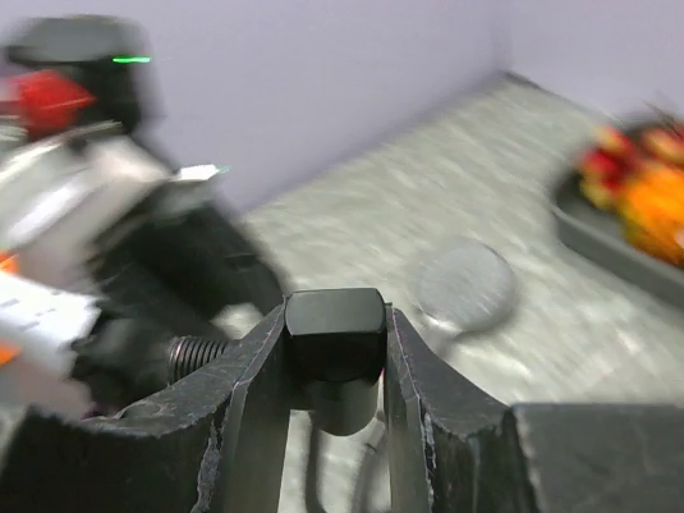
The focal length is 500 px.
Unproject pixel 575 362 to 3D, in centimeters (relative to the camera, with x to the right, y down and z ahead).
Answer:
(24.3, 11.0, 51.3)

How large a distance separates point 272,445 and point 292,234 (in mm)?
647

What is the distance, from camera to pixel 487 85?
94.6cm

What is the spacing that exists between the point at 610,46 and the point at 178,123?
0.646 metres

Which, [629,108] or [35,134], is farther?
[629,108]

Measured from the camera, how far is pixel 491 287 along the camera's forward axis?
565 millimetres

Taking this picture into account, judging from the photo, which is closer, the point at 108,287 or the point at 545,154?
the point at 108,287

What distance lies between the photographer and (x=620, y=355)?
1.664 feet

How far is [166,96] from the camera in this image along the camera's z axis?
0.684 m

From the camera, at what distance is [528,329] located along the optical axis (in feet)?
1.810

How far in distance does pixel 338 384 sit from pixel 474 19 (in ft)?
2.890

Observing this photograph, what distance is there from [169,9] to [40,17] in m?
0.143

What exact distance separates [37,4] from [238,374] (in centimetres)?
64.6

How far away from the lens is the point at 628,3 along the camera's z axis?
0.676 meters

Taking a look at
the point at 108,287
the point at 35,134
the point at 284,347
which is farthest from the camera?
the point at 108,287

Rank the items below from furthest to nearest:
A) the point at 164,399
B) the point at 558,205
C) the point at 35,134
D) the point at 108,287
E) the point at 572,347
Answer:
1. the point at 558,205
2. the point at 572,347
3. the point at 108,287
4. the point at 35,134
5. the point at 164,399

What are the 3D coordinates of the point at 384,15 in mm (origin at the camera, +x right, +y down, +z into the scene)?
(65, -371, 770)

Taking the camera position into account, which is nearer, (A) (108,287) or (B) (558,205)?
(A) (108,287)

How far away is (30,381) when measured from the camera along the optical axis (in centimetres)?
64.8

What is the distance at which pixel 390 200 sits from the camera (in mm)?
757

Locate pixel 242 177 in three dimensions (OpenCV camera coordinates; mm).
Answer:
(-159, -127, 808)

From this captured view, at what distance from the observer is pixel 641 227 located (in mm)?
524

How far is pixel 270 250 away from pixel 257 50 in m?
0.282
